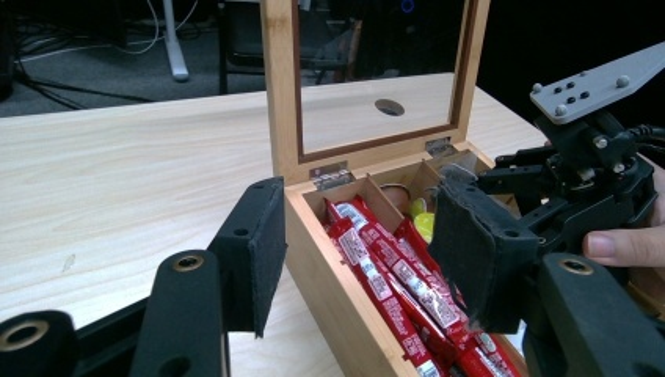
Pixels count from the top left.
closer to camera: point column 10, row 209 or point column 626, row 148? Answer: Point column 626, row 148.
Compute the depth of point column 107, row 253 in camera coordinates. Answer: 0.283 meters.
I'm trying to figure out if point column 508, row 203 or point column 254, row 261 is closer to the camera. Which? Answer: Point column 254, row 261.
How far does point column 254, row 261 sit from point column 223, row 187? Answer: 0.302 meters.
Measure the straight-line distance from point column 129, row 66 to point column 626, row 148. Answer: 1.892 meters.
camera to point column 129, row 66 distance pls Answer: 1.604 meters.
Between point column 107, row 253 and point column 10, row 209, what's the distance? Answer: 0.099 meters.
